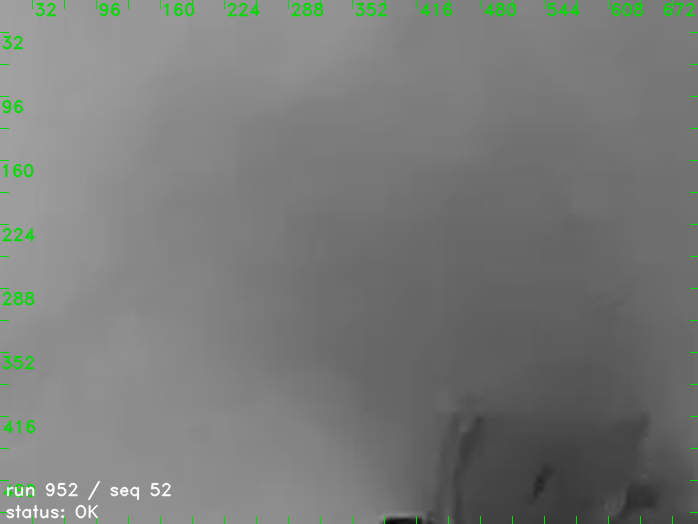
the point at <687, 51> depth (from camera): 10 centimeters
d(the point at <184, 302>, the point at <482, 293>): 3 centimeters
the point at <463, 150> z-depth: 10 centimeters
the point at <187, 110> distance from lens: 10 centimeters
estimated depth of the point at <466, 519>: 10 centimeters
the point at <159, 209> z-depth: 11 centimeters
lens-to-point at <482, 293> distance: 11 centimeters
